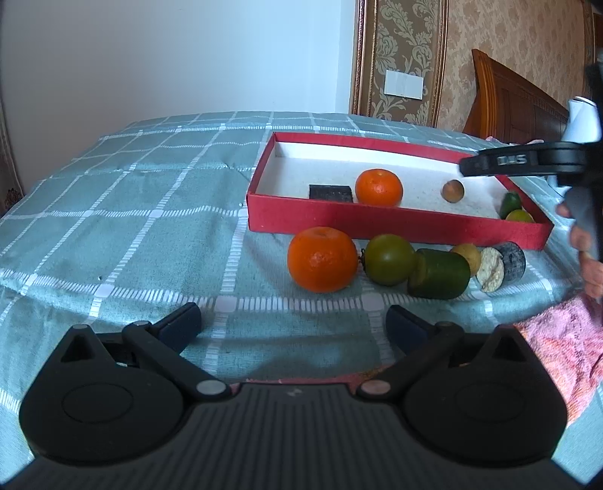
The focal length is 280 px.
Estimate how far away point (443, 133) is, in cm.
62.2
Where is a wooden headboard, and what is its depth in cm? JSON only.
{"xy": [509, 109], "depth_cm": 95.8}
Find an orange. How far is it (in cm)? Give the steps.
Position in the image: (321, 254)
Edges: (287, 259), (358, 259)
Size in pixels = 358 − 287 = 71 px
Real size ≈ 4.2 cm
Depth = focal length × real size ÷ size in pixels = 280 × 4.2 ÷ 71 = 16.6 cm
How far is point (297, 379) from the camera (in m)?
0.124
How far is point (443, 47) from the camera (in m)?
0.783
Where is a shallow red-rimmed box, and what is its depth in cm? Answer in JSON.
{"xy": [277, 210], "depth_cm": 20.9}
